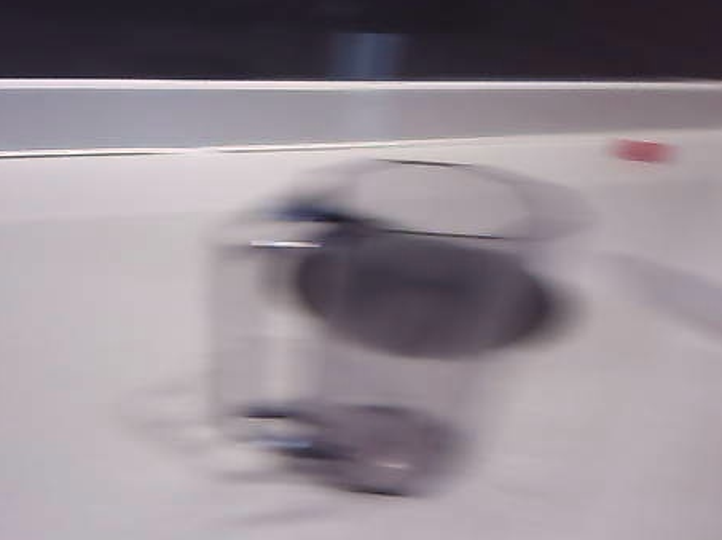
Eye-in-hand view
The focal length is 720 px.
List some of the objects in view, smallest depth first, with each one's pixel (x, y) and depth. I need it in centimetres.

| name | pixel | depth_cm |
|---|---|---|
| clear glass cup | [335, 226] | 21.8 |
| red object | [625, 148] | 74.0 |

